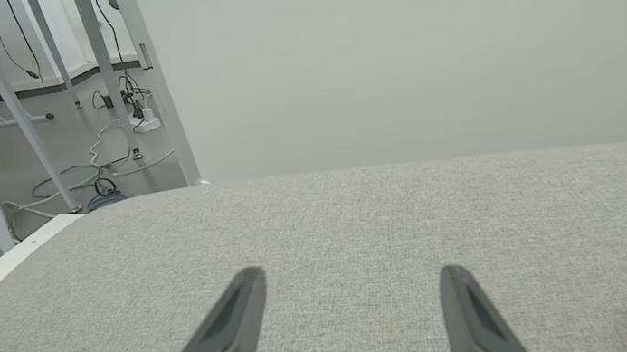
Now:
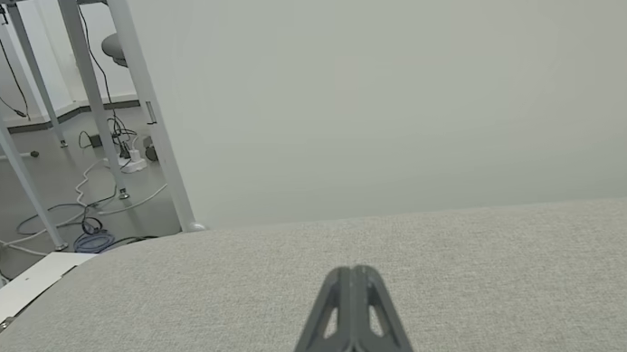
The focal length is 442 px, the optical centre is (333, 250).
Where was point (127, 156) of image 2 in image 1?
[140, 115]
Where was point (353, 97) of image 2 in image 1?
[369, 29]
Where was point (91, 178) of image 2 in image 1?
[105, 139]
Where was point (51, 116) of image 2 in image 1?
[64, 77]
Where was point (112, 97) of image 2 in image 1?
[123, 56]
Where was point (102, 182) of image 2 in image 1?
[116, 143]
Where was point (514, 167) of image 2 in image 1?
[555, 108]
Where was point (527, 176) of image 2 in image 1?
[570, 119]
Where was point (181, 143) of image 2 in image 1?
[180, 90]
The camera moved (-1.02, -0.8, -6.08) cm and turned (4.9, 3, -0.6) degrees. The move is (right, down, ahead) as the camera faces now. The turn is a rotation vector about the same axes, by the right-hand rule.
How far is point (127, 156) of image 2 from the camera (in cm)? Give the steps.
Same point in image 1: (140, 115)
Lens distortion: small
Without the rotation = (140, 115) rotated by (-4.9, -3, 0.6) degrees = (118, 151)
Parallax in x = 118 - 127 = -9 px, too small to triangulate
Depth: about 197.5 cm
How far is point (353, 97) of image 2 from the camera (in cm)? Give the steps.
Same point in image 1: (369, 29)
Lens distortion: small
Without the rotation = (369, 29) rotated by (-4.9, -3, 0.6) degrees = (347, 75)
Parallax in y = 75 - 97 = -22 px
Pixels from centre = 75 - 250 = -175 px
Depth = (focal length * move down - pixels from centre * move ahead) / parallax = (442 * (-0.8) - (-175) * (-6.08)) / (-22) = (-353.6 - 1064) / (-22) = -1417.6 / (-22) = 64.4 cm
